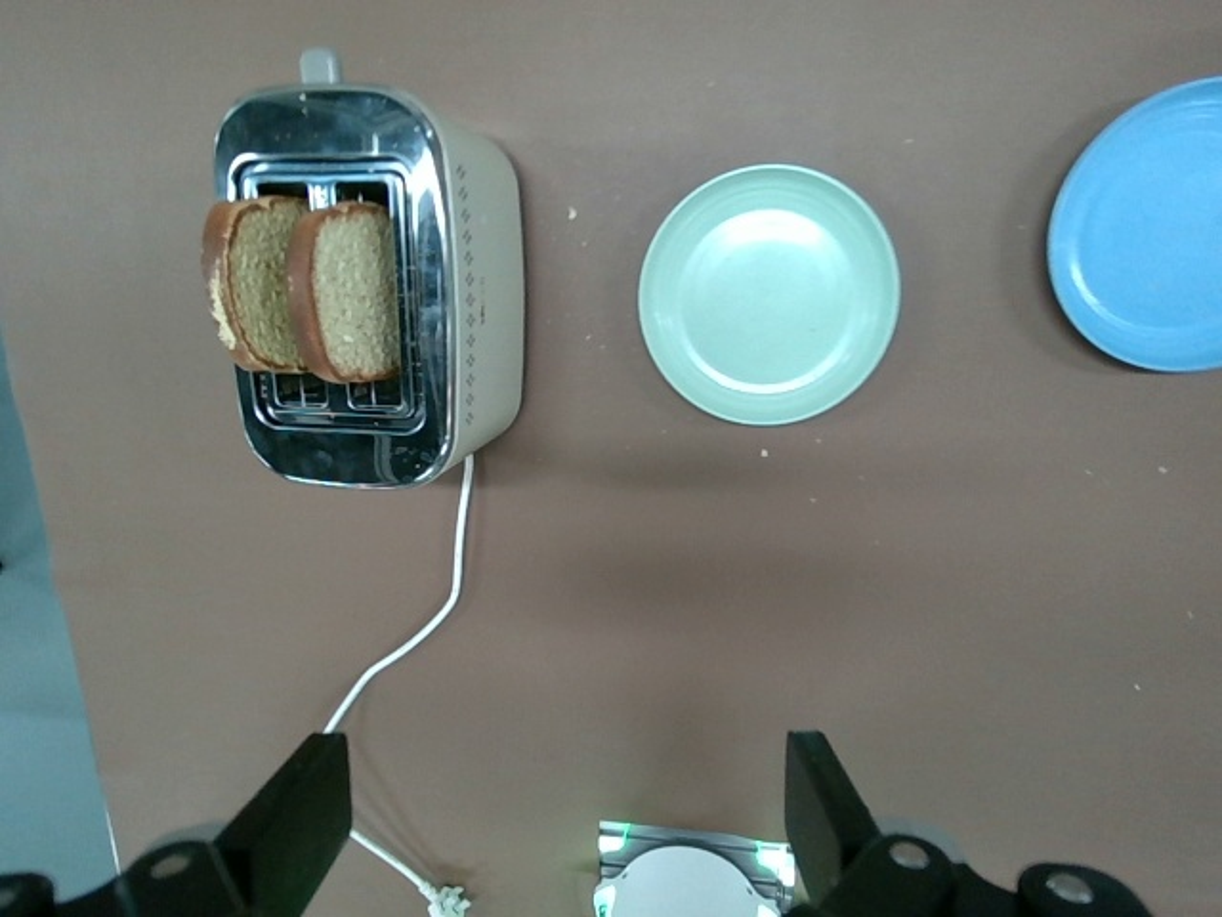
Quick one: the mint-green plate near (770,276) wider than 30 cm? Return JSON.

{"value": false}

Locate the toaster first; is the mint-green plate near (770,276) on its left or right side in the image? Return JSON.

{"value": "right"}

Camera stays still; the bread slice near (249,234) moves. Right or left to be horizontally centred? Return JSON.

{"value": "right"}

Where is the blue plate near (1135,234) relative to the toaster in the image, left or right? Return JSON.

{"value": "right"}

